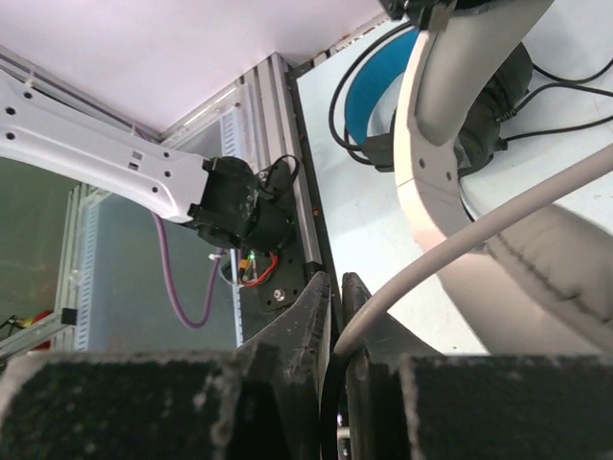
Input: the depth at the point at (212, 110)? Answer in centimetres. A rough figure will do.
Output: 71 cm
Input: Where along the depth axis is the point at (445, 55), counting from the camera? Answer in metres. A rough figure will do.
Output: 0.16 m
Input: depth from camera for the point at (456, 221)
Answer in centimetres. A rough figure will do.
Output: 16 cm
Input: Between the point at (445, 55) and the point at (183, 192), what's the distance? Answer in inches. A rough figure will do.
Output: 12 in
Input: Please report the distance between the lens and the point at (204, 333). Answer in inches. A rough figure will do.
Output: 22 in
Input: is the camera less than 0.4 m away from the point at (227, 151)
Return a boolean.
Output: false
